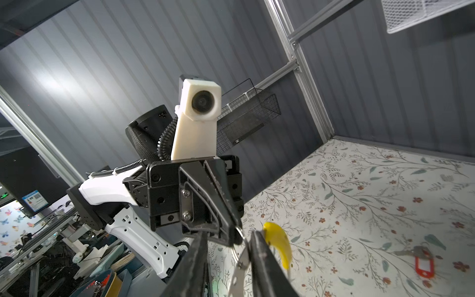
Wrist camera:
Operator: Robot, how far forward along the gripper's axis is the ribbed black hose at pixel (165,141) from your fingertips? Measure in metres. Number only.
Robot: 0.127
Operator: how far is the ribbed black hose at pixel (165,141) off the gripper centerline, left or right? Measure in metres. Number only. Count left as positive.
Robot: 0.076
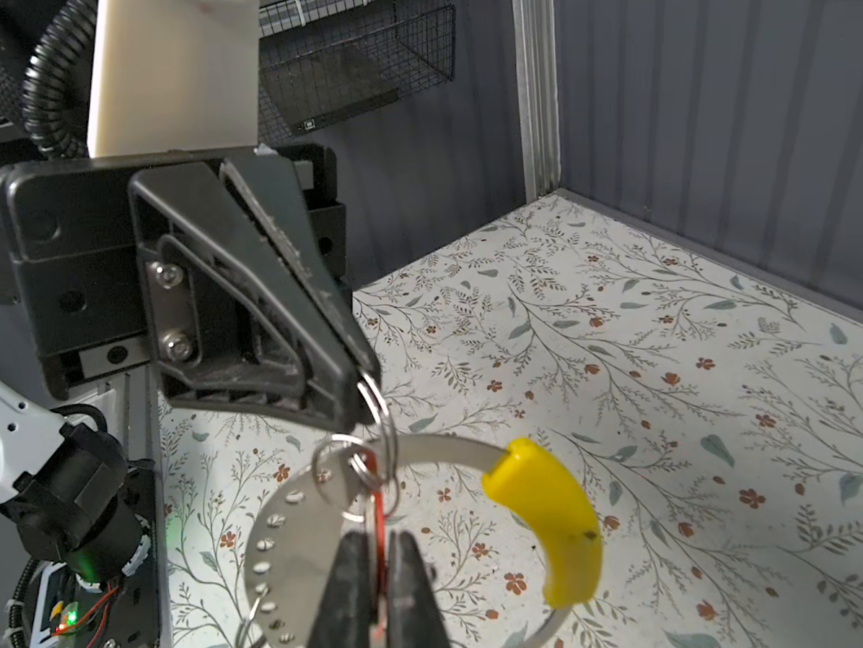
Operator: Robot, how far forward along the gripper's axis is the ribbed black hose at pixel (62,46) from your fingertips? Measure in metres. Number only.
Robot: 0.100
Operator: how far is the ribbed black hose at pixel (62,46) off the gripper centerline, left or right? Measure in metres. Number only. Use signs: + is left.
Robot: 0.094
